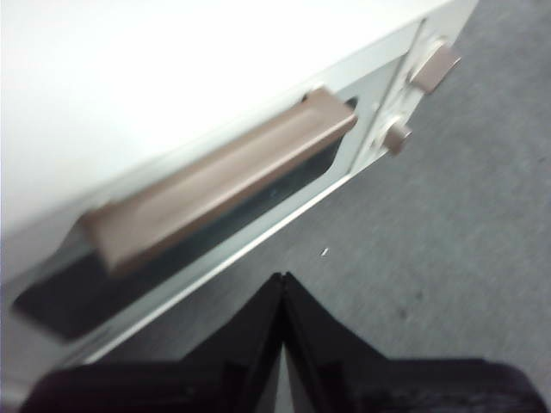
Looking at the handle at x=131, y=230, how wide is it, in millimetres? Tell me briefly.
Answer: The handle at x=131, y=230 measures 27 mm across.
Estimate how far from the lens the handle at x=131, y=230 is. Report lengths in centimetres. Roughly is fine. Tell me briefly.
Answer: Relative to the camera, the handle at x=131, y=230 sits at a depth of 16 cm.
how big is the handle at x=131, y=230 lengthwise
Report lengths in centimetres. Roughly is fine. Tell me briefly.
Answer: The physical length of the handle at x=131, y=230 comes to roughly 14 cm.
